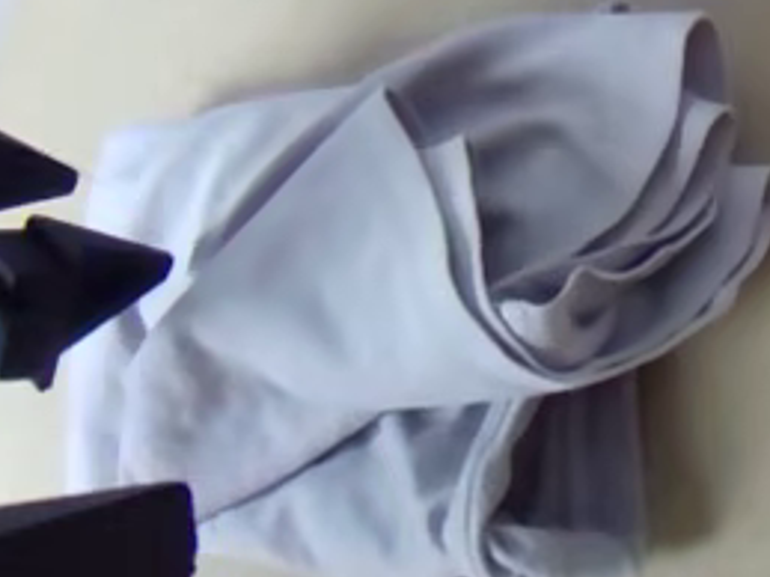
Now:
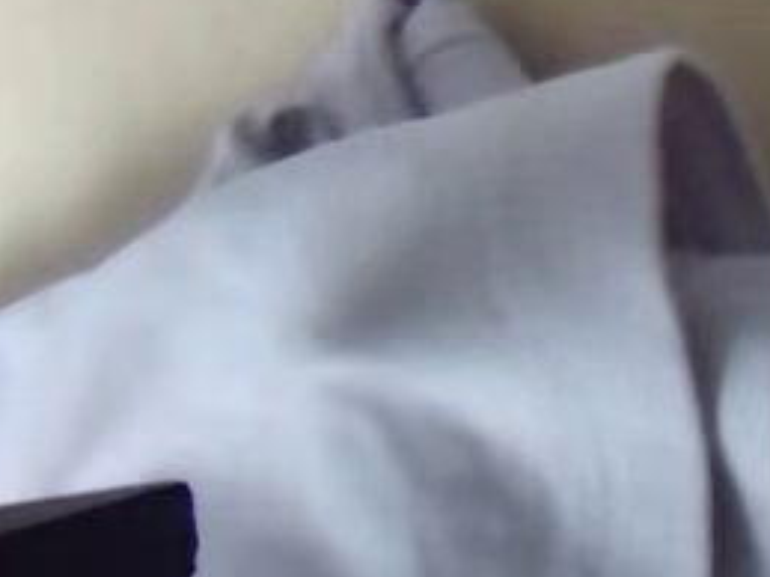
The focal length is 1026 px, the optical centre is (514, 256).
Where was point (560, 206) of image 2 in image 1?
[685, 70]
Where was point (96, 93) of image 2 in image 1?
[382, 10]
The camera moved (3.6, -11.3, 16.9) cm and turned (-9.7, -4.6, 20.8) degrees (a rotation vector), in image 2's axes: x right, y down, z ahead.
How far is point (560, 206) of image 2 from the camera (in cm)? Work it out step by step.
Match in image 1: (685, 70)
Lens distortion: small
With the camera's turn undone = (685, 70) rotated by (9.7, 4.6, -20.8) degrees = (665, -186)
Shift in y = -186 - 206 = -392 px
Pixels from centre = -186 - 256 = -442 px
Depth = (focal length * move down - pixels from centre * move ahead) / shift = (1026 * (-11.3) - (-442) * 16.9) / (-392) = (-11593.8 - (-7469.8)) / (-392) = -4124 / (-392) = 10.5 cm
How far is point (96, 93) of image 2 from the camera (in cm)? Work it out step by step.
Match in image 1: (382, 10)
Lens distortion: too large to triangulate
Depth by eye: about 24.3 cm
